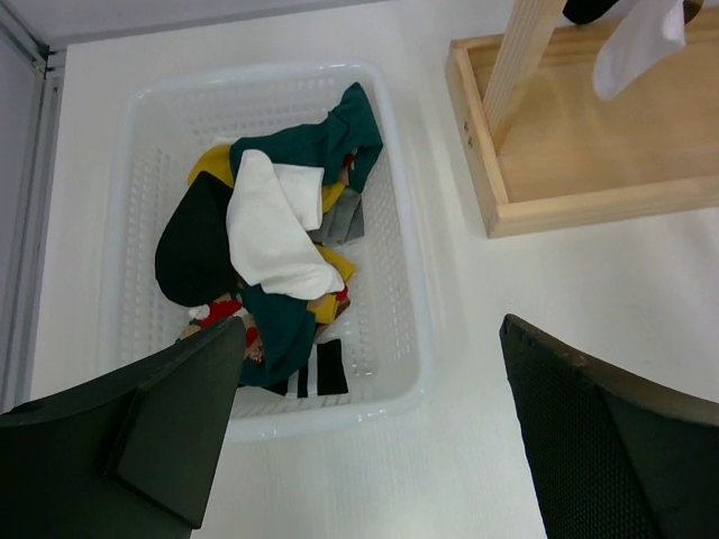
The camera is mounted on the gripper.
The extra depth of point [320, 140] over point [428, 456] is 6 cm.
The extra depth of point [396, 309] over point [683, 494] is 33 cm.
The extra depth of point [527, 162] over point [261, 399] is 13 cm.
